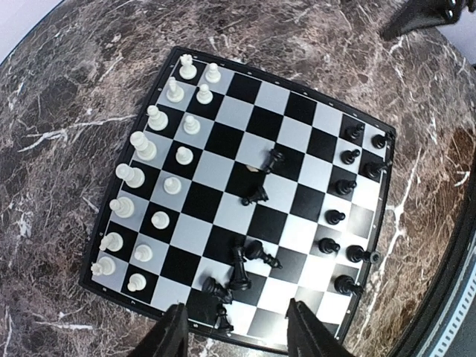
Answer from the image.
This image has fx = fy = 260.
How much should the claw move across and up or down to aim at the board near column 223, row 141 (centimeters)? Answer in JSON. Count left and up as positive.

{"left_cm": 1.1, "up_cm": 2.1}

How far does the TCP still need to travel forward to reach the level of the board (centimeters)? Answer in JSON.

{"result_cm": 17.6}

